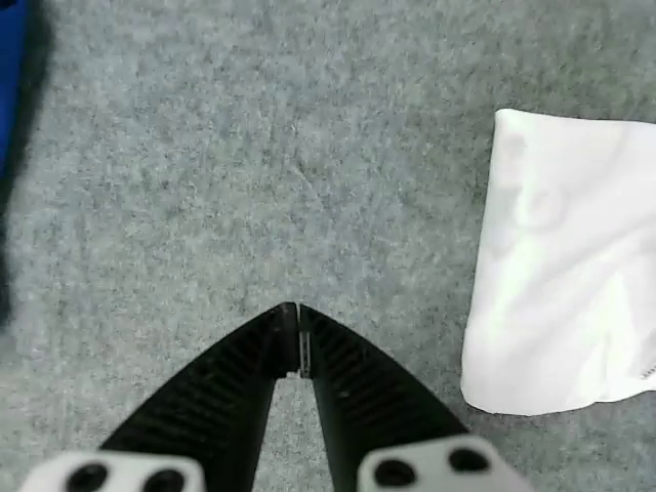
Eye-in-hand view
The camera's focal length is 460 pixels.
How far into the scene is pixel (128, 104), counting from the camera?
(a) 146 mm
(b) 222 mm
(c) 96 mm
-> (b)
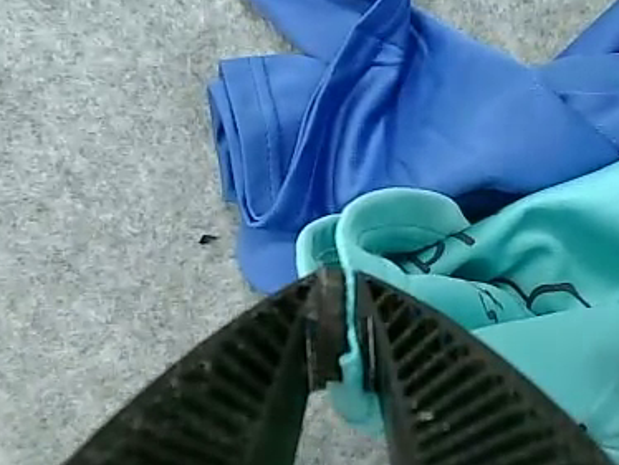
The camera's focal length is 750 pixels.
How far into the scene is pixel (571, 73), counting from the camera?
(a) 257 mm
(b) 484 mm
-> (a)
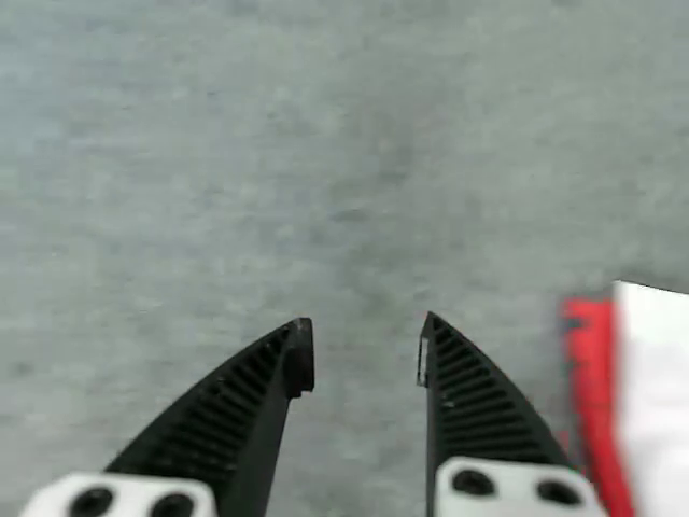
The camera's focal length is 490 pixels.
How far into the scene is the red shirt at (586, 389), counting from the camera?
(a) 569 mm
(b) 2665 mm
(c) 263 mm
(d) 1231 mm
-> (c)
